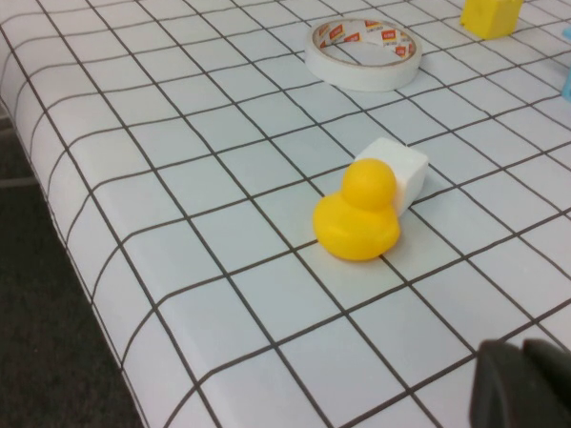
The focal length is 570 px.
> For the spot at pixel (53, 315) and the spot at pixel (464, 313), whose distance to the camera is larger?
The spot at pixel (53, 315)
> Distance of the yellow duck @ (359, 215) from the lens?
About 29.4 centimeters
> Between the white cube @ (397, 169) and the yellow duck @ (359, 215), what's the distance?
About 4.0 centimeters
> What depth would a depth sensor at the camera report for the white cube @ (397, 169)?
About 31.5 centimeters
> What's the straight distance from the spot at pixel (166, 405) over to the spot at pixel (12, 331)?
About 81.5 centimeters
